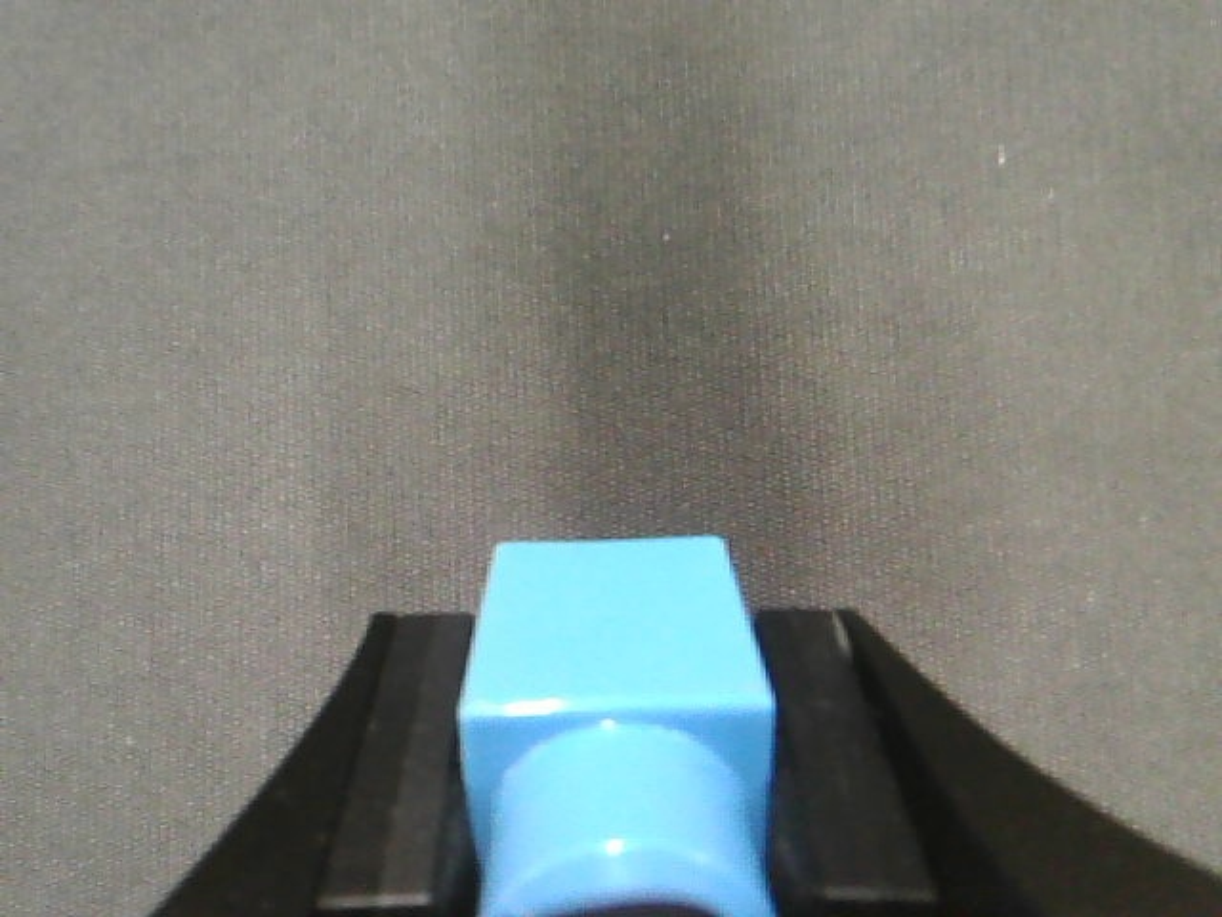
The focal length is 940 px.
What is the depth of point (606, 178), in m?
0.248
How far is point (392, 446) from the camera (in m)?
0.244
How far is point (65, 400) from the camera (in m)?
0.250
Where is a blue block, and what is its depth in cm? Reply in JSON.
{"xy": [617, 707], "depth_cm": 8.0}
